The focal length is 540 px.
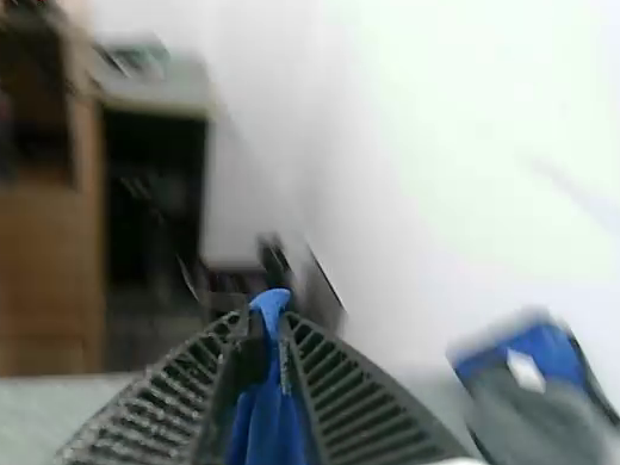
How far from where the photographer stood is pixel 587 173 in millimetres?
507

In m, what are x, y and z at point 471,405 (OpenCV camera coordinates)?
(0.168, 0.180, 0.570)

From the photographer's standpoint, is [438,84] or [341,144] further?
[341,144]

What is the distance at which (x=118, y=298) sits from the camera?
1578 millimetres

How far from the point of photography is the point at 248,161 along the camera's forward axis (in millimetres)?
1616

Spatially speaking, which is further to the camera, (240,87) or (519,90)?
(240,87)

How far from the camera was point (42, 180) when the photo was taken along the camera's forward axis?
1013 millimetres

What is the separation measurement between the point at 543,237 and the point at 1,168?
0.945 m

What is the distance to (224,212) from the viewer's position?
1.519 m

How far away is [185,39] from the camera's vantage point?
58.79 inches

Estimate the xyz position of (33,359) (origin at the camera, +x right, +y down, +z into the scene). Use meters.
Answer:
(-0.584, 0.269, 1.139)

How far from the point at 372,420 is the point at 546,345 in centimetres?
48.6

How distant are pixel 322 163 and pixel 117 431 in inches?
45.10

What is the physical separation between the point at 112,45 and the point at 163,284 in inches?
26.51

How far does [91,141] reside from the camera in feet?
3.415

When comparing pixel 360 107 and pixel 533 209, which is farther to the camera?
pixel 360 107

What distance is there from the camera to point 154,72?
1.400 m

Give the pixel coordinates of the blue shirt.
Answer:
(261,451)
